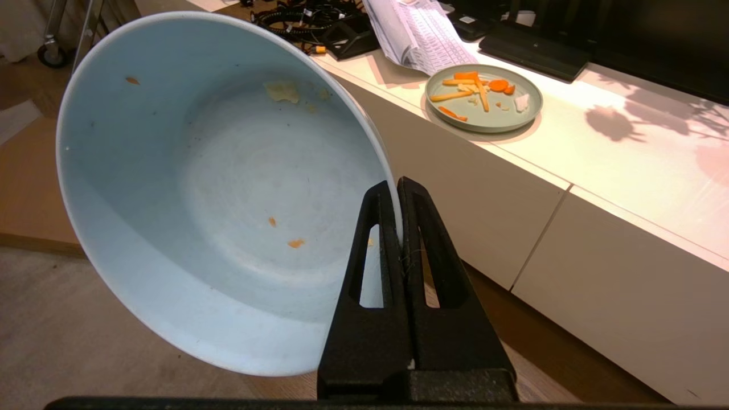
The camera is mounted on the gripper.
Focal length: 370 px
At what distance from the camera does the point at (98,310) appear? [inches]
33.8 in
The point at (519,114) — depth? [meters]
0.617 m
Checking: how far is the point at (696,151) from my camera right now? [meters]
0.556 m
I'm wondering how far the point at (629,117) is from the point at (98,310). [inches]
45.7 in
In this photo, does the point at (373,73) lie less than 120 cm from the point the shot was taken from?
Yep
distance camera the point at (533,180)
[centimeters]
54.1 cm
